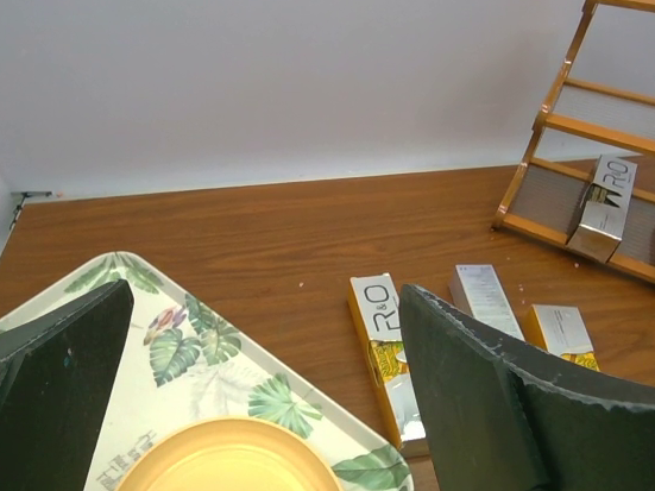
the yellow-ended carton at (372, 297) less than 20 centimeters from the end effector fingertips
Answer:
No
